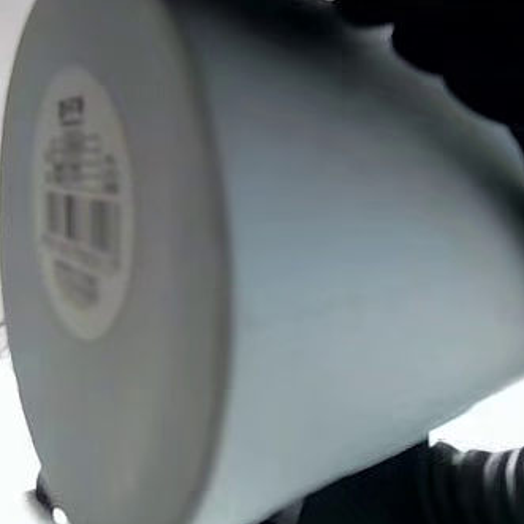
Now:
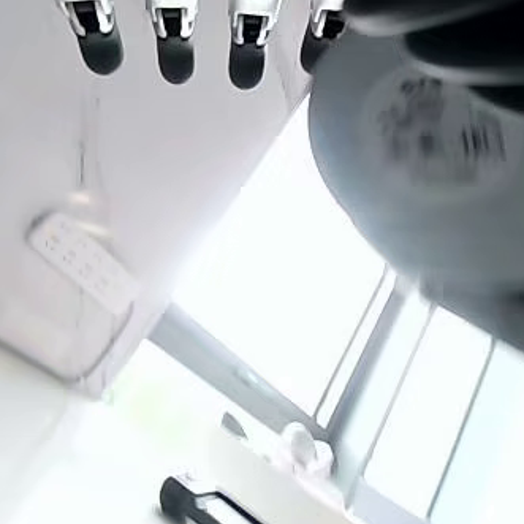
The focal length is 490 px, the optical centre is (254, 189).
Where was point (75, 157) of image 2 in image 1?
hidden
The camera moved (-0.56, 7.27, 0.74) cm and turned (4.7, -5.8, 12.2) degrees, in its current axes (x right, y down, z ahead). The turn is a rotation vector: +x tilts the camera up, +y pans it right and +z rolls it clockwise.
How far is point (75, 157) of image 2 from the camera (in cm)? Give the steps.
Match in image 1: hidden, so can't triangulate
Depth by eye ≈ 80.2 cm
